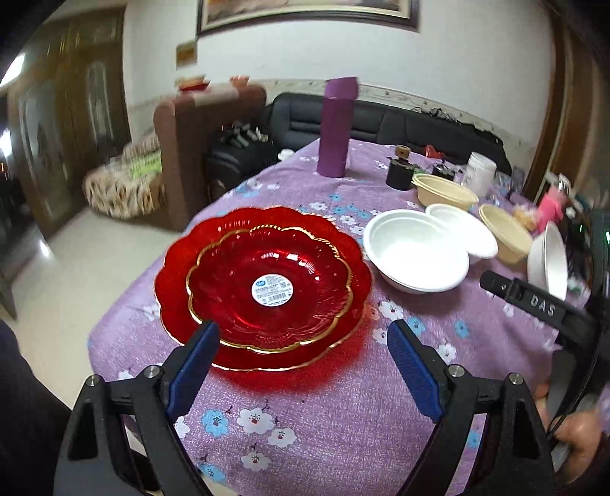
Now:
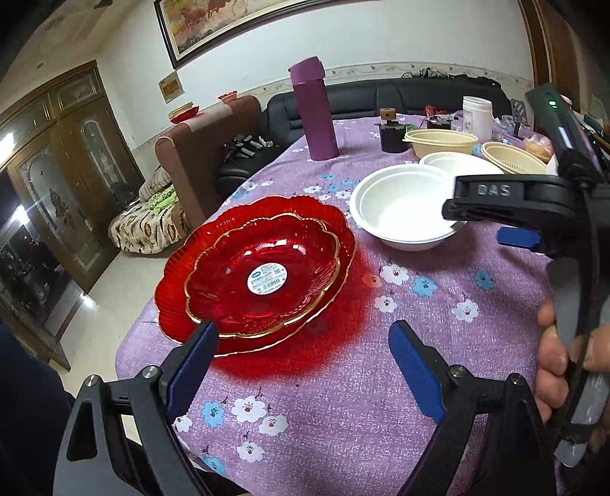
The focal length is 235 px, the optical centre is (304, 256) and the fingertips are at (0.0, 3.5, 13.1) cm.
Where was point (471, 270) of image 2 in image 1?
[452, 319]
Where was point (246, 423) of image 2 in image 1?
[254, 434]
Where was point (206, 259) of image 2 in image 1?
[210, 255]
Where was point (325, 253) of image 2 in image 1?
[336, 279]
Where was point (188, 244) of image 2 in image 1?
[191, 234]
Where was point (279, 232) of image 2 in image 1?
[289, 245]
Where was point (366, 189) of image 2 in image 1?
[379, 224]
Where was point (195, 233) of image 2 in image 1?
[200, 224]
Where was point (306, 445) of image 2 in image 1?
[314, 456]
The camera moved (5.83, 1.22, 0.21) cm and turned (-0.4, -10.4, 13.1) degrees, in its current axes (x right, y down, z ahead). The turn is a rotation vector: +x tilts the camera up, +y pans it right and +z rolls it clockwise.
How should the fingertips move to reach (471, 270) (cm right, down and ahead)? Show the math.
In image 1: (452, 319)
Lens distortion: too large to triangulate
Depth by eye ≈ 18.9 cm
Right of the camera ≈ 16.5 cm
Down from the camera ≈ 1.4 cm
From the fingertips = (right, down, depth) - fingertips = (16.5, 1.4, 18.9) - (0.0, 3.5, 13.1) = (16.5, -2.1, 5.8) cm
Would the fingertips close on that exact spot? no
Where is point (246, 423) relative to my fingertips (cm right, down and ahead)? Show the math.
In image 1: (254, 434)
Lens distortion: too large to triangulate
Depth by eye ≈ 13.1 cm
Right of the camera ≈ -4.0 cm
Down from the camera ≈ 11.7 cm
From the fingertips = (right, down, depth) - fingertips = (-4.0, 11.7, 13.1) - (0.0, 3.5, 13.1) = (-4.0, 8.2, 0.0) cm
Would the fingertips close on that exact spot? no
